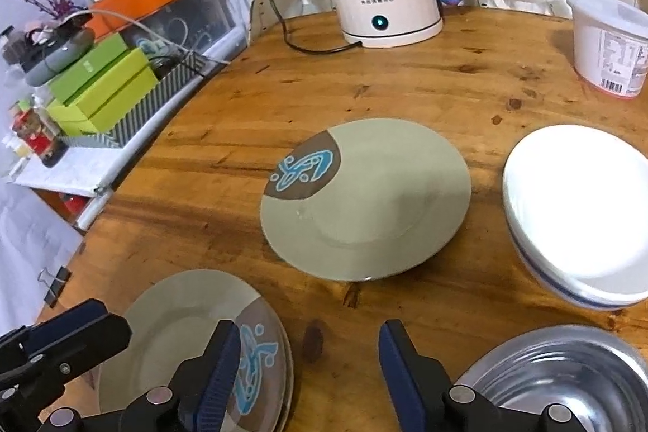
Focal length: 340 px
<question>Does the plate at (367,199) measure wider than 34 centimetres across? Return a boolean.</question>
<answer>False</answer>
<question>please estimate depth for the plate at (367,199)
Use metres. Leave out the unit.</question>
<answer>0.241</answer>
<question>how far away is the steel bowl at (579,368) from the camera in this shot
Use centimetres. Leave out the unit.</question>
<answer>11.3</answer>
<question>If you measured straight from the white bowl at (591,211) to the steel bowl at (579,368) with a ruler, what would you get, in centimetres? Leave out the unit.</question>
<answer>9.2</answer>
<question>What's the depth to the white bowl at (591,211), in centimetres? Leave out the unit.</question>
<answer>14.8</answer>
